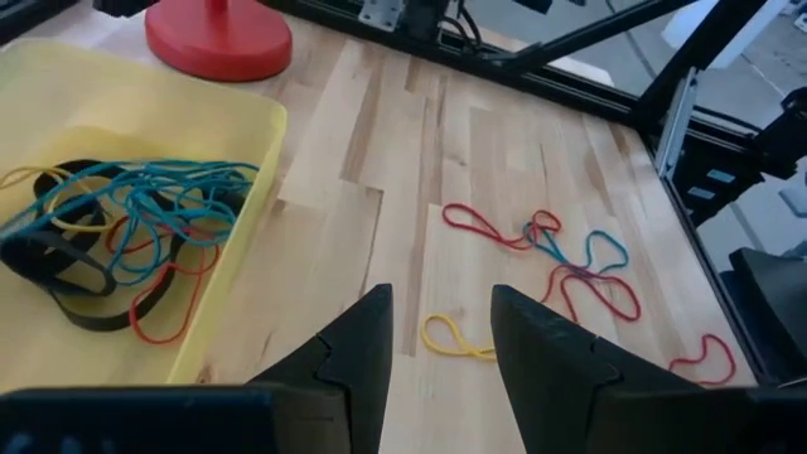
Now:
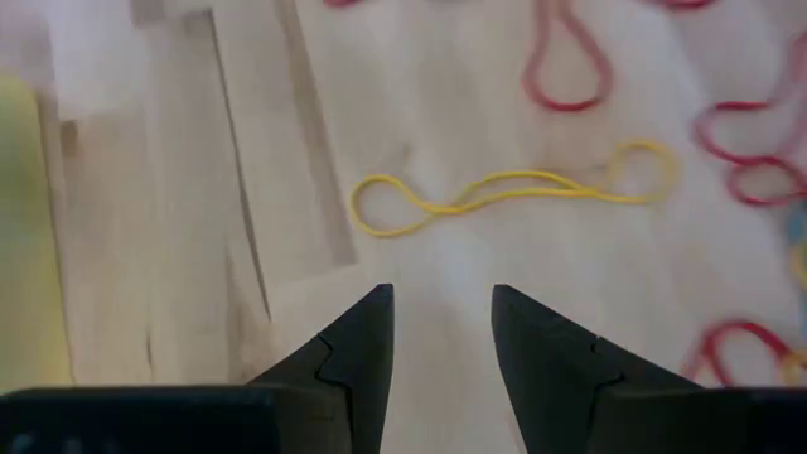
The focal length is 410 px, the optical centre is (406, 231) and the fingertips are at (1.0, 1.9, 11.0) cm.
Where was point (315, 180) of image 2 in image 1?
[406, 302]
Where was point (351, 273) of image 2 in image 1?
[409, 360]
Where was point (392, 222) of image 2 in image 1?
[441, 344]
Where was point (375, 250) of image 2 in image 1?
[426, 355]
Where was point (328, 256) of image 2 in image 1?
[400, 346]
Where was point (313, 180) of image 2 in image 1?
[405, 301]
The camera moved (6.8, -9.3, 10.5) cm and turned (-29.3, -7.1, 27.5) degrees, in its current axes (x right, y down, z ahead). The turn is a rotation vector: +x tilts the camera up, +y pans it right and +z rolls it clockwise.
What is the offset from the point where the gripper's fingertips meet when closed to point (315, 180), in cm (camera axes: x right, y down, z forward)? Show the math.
Match in image 1: (406, 302)
Lens distortion: small
Corrected for the turn = (406, 302) rotated by (29.3, 7.1, -27.5) degrees = (440, 72)
Disparity in x = 440 - 315 = 125 px
Pixels from centre = 440 - 406 = 34 px
Depth = (focal length * move right - pixels from centre * move ahead) / disparity = (410 * 6.8 - 34 * 10.5) / 125 = (2788 - 357) / 125 = 2431 / 125 = 19.4 cm
Right of the camera = (x - centre x) * depth / focal length = (315 - 406) * 19.4 / 410 = -4.3 cm
Down from the camera = (y - centre y) * depth / focal length = (180 - 231) * 19.4 / 410 = -2.4 cm
Offset = (right, down, depth) - fingertips = (-4.3, -2.4, 19.4) - (1.0, 1.9, 11.0) = (-5.3, -4.3, 8.4) cm
Between the fingers? no
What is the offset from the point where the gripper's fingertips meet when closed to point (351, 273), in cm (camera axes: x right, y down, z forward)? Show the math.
Match in image 1: (409, 360)
Lens distortion: small
Corrected for the turn = (409, 360) rotated by (29.3, 7.1, -27.5) degrees = (468, 125)
Disparity in y = 125 - 273 = -148 px
Pixels from centre = 125 - 231 = -106 px
Depth = (focal length * move down - pixels from centre * move ahead) / disparity = (410 * (-9.3) - (-106) * 10.5) / (-148) = (-3813 - (-1113)) / (-148) = -2700 / (-148) = 18.2 cm
Right of the camera = (x - centre x) * depth / focal length = (351 - 406) * 18.2 / 410 = -2.4 cm
Down from the camera = (y - centre y) * depth / focal length = (273 - 231) * 18.2 / 410 = 1.9 cm
Offset = (right, down, depth) - fingertips = (-2.4, 1.9, 18.2) - (1.0, 1.9, 11.0) = (-3.4, 0.0, 7.2) cm
Between the fingers? no
